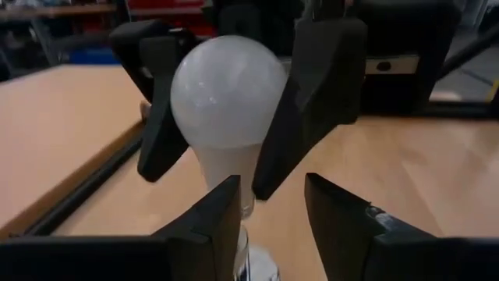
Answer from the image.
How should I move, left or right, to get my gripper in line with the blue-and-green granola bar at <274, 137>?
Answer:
The camera can't see the blue-and-green granola bar from here.
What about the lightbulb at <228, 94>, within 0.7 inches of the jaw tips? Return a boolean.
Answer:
False
